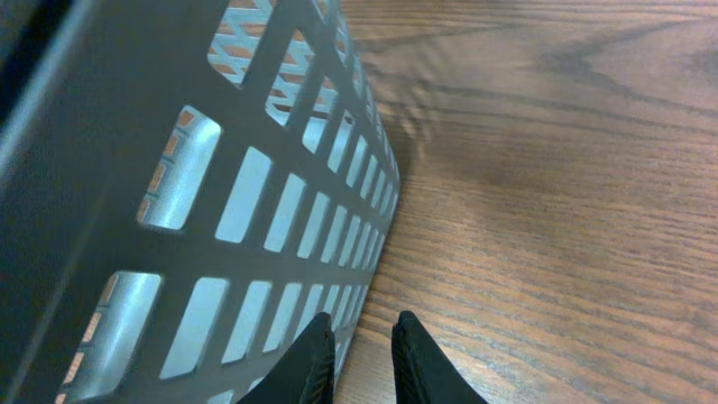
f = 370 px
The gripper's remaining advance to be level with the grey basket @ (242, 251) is 2.9 cm.
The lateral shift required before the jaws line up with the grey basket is 3.8 cm to the left.
